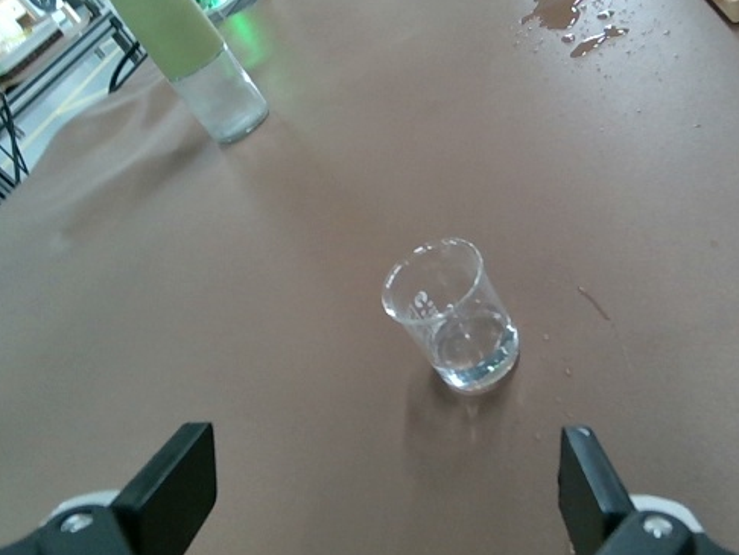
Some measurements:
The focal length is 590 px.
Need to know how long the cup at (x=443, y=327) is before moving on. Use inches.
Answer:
2.8 in or so.
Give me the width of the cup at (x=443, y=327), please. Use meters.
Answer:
I'd put it at 0.041 m.
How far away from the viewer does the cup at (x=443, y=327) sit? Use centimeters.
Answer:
About 25.2 cm.
